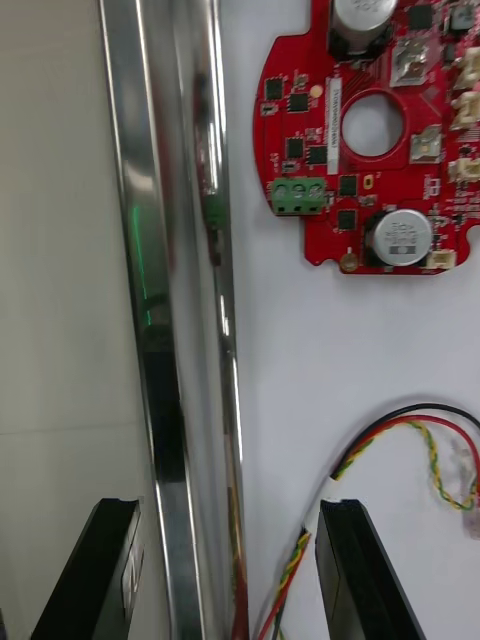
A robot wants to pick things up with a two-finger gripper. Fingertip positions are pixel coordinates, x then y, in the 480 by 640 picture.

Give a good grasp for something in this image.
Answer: [[381, 298], [405, 175]]

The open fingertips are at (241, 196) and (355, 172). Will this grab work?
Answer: Yes

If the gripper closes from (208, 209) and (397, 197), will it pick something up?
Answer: No

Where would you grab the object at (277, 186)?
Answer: [[296, 250], [299, 140]]

